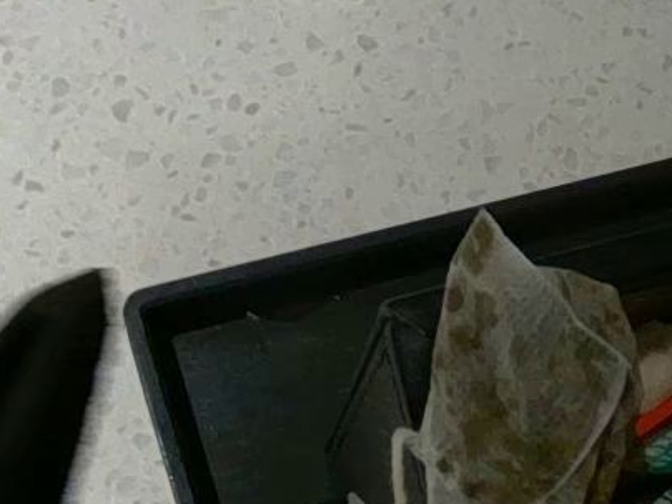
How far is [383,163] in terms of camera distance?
0.806ft

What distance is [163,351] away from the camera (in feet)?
0.683

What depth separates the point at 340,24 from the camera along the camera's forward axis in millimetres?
256

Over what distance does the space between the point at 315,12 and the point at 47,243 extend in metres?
0.082

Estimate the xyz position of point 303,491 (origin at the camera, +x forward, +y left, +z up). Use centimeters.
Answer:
(20.0, 0.6, -4.5)

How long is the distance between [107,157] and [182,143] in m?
0.016

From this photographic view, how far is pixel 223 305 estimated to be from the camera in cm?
21.0

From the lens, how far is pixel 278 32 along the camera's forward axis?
0.253m

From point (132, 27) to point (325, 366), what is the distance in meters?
0.092

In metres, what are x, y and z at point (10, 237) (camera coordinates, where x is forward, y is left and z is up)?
(0.230, 0.068, 0.003)

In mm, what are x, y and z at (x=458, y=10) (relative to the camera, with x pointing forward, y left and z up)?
(261, -29, 57)

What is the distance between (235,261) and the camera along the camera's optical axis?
9.19 inches

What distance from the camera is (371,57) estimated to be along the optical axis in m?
0.254

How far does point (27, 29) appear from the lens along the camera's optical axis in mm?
243

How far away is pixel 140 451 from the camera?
214 mm
